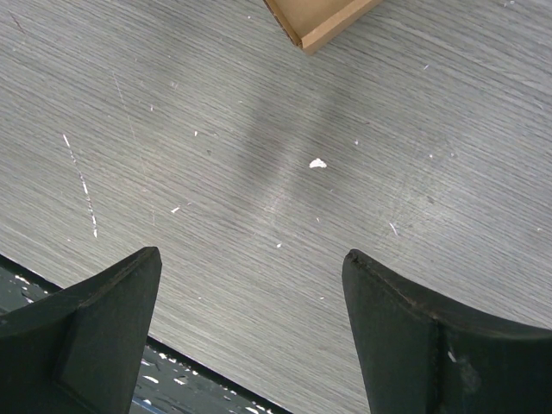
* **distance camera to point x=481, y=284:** 24.9 cm.
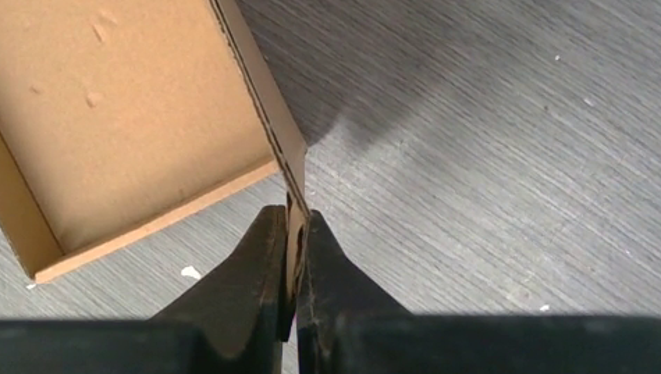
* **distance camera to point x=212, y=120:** 26.7 cm.
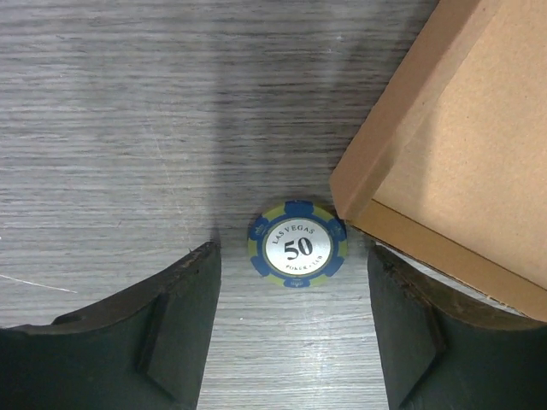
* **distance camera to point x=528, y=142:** 12.5 cm.
